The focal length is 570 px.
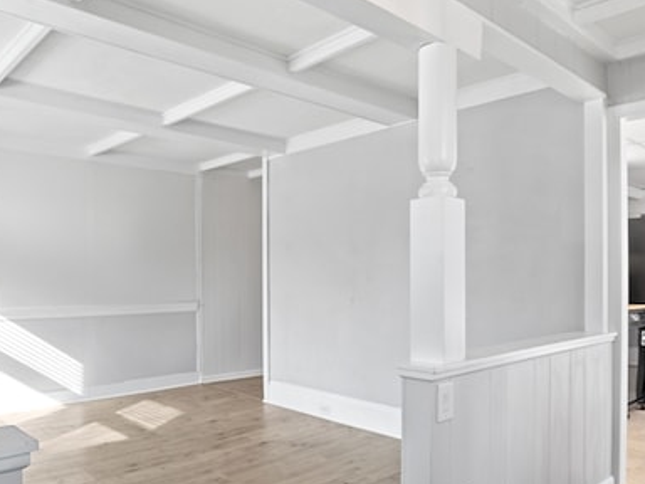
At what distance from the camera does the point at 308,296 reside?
524 cm

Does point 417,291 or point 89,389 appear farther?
point 89,389

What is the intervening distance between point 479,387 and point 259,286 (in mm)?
5038

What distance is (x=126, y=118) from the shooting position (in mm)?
4338

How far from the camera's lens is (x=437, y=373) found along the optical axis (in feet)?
6.78

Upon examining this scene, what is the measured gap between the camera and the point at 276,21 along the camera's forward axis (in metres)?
2.98

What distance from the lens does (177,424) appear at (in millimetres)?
4663

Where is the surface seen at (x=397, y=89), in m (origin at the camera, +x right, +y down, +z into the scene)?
(0.52, -1.05, 4.09)

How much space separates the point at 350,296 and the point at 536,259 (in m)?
1.71

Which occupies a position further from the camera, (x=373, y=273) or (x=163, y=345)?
(x=163, y=345)

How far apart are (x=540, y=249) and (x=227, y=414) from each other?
306 centimetres

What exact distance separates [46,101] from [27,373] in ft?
9.03

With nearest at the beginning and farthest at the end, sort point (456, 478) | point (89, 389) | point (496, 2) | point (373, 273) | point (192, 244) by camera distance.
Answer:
point (456, 478) → point (496, 2) → point (373, 273) → point (89, 389) → point (192, 244)

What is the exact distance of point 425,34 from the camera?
2.26 metres

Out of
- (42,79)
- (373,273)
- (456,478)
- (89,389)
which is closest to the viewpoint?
(456,478)

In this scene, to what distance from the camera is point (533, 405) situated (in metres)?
2.61

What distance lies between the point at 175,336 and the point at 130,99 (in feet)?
9.89

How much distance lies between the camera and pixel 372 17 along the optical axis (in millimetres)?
2128

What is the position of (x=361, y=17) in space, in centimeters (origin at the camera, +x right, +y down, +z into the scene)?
(14, -81, 213)

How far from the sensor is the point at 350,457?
3835mm

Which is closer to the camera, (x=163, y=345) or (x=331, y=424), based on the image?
(x=331, y=424)

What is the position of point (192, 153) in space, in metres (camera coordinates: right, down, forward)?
(-1.38, -0.92, 6.01)

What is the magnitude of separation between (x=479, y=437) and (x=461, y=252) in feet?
2.48
